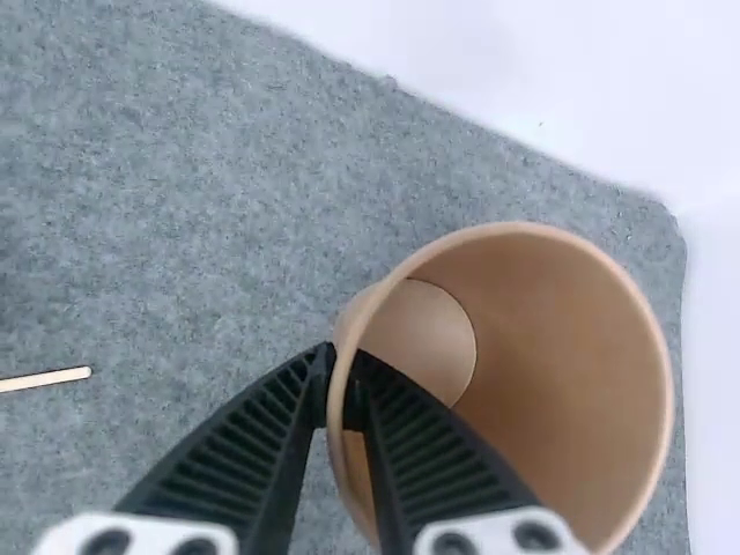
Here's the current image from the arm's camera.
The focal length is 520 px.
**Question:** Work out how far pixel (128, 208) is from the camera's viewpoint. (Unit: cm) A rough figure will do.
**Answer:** 30 centimeters

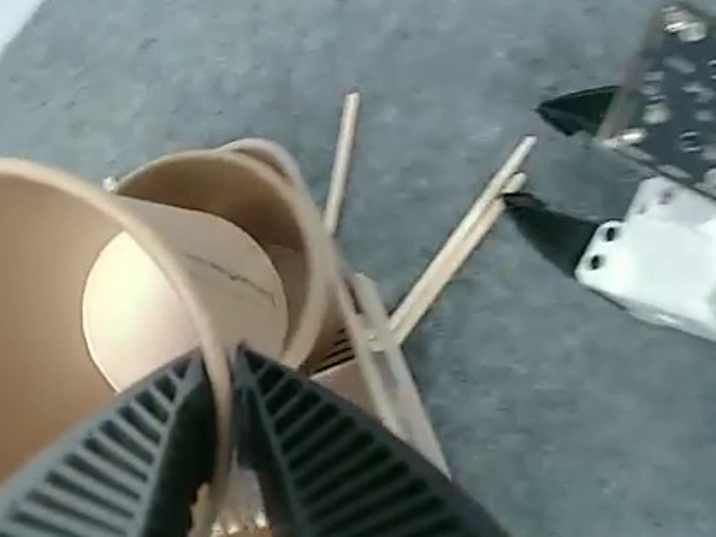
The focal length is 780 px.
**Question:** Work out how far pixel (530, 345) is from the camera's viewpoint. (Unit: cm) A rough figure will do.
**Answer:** 36 centimeters

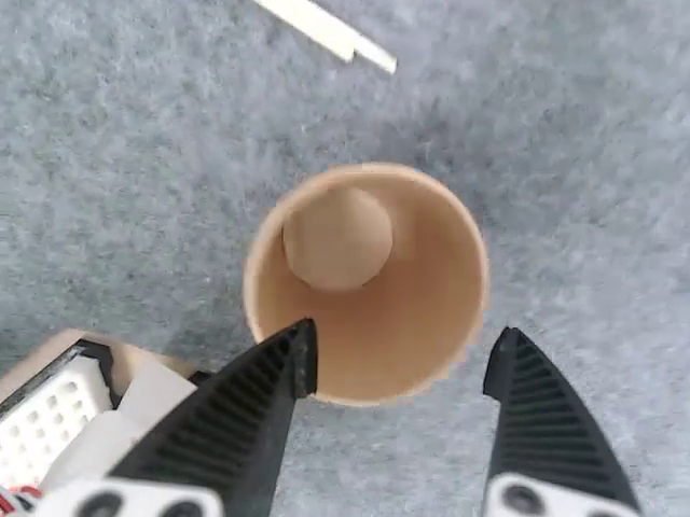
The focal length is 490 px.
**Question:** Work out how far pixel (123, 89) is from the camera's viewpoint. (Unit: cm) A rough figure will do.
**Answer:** 20 centimeters

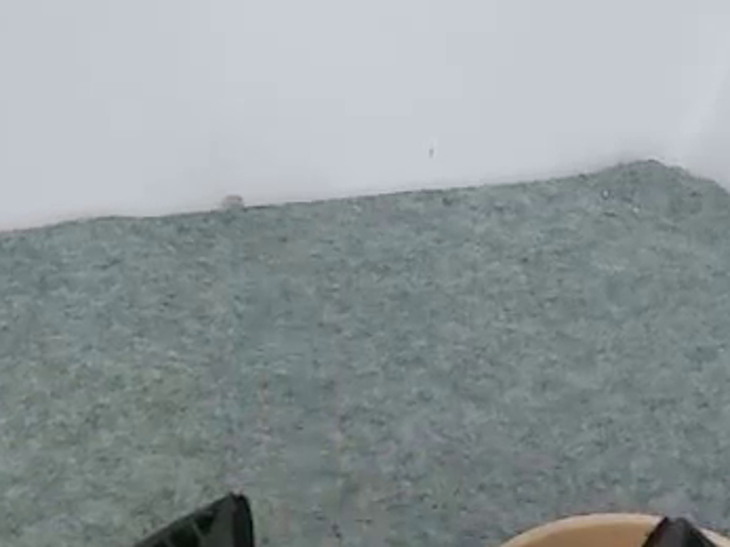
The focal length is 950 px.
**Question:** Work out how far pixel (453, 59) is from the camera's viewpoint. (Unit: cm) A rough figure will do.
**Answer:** 54 centimeters

